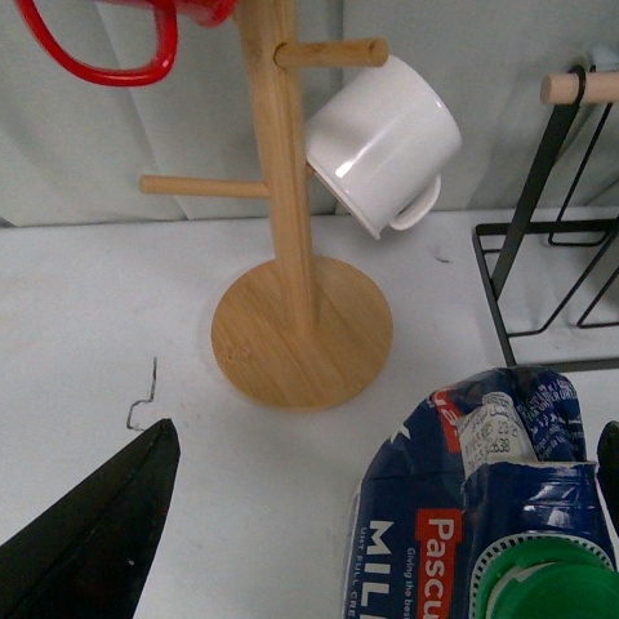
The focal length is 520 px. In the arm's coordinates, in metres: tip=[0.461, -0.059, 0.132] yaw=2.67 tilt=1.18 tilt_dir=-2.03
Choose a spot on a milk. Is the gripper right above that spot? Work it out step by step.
Milk: pixel (486, 517)
Spot straight below the gripper: (352, 551)
Gap right in the image ≈ 0.025 m
Gap up in the image ≈ -0.013 m, after correcting for the viewing angle (in raw pixels, the point is above the landing spot)
Image right, in the arm's axes = (cos(yaw), sin(yaw)) = (cos(2.67), sin(2.67)) = (-0.891, 0.454)
Image up, in the arm's axes = (-sin(yaw), cos(yaw)) = (-0.454, -0.891)
Move = gap right × image right + gap up × image up = 0.025 × (-0.891, 0.454) + (-0.013) × (-0.454, -0.891) = (-0.016, 0.023) m
Goal = tip + move = (0.461, -0.059) + (-0.016, 0.023) = (0.445, -0.036) m
Distance to move = √((-0.016)² + 0.023²) = 0.028 m
Lined up (within 0.02 m)? 0.028 ≥ 0.02, so no
